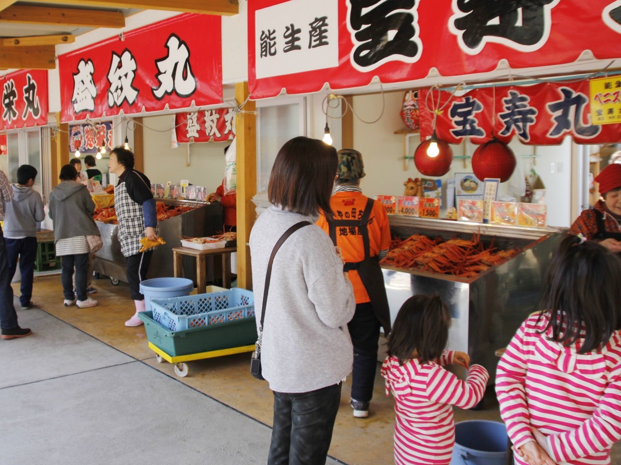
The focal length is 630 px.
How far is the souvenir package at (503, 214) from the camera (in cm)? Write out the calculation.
Edge pixels: (491, 213), (516, 213)
Real size ≈ 22.0 cm
Apparent size = 516 - 491 = 25 px
Distance from the camera = focal length × real size / apparent size = 630 × 22.0 / 25 = 554.4 cm
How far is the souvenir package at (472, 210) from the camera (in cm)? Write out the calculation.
Edge pixels: (457, 210), (483, 210)
Real size ≈ 23.5 cm
Apparent size = 483 - 457 = 26 px
Distance from the camera = focal length × real size / apparent size = 630 × 23.5 / 26 = 569.4 cm
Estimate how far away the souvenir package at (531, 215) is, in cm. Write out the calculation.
Edge pixels: (516, 215), (546, 215)
Real size ≈ 24.3 cm
Apparent size = 546 - 516 = 30 px
Distance from the camera = focal length × real size / apparent size = 630 × 24.3 / 30 = 510.3 cm
